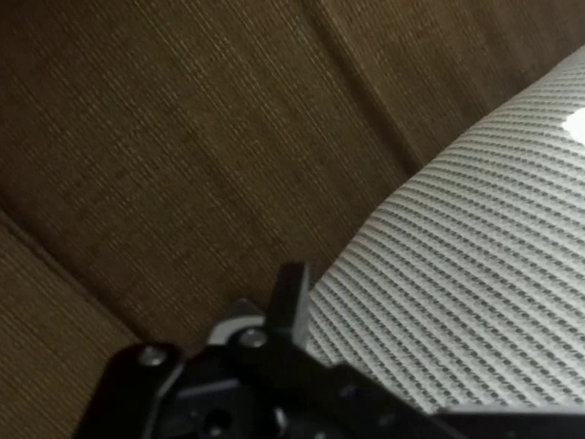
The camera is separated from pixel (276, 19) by 38cm.
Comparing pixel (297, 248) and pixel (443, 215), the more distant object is pixel (297, 248).
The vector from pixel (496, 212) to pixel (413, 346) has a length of 8cm.
